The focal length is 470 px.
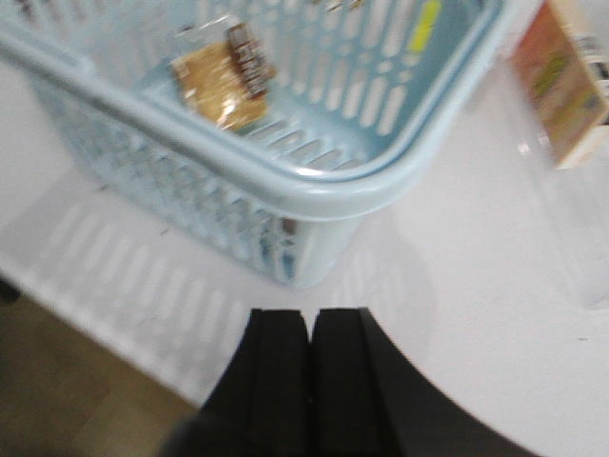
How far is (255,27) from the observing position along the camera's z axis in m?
0.435

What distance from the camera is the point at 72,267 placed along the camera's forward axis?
1.261ft

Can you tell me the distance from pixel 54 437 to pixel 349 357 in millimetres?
1217

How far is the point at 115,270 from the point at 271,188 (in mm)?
231

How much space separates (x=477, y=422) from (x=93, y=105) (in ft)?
0.745

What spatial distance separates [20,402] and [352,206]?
119.9 centimetres

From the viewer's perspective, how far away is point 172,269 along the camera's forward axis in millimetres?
388

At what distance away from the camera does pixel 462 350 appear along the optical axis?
36.7 centimetres

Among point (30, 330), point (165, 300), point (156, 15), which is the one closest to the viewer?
point (165, 300)

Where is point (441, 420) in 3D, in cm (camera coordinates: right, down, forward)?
(2.1, 3.0, 7.1)

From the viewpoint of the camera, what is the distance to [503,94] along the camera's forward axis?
1.691 feet

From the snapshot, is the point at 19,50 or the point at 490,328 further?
the point at 490,328

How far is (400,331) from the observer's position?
14.65 inches

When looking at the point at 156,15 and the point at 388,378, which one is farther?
the point at 156,15

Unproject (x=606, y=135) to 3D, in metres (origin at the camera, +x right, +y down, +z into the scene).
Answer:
(0.272, -0.073, 0.421)

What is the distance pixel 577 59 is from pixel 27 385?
1.259m

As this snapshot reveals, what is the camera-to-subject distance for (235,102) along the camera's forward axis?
418 millimetres

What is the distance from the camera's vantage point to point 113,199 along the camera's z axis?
42.0 centimetres

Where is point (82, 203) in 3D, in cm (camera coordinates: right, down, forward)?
(-19.3, -1.2, 41.6)

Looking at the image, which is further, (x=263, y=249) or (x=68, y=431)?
(x=68, y=431)

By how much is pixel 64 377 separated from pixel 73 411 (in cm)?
8.7

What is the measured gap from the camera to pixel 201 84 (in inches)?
16.03

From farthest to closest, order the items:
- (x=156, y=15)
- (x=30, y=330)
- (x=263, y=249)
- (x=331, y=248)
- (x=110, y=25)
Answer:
(x=30, y=330)
(x=156, y=15)
(x=110, y=25)
(x=263, y=249)
(x=331, y=248)
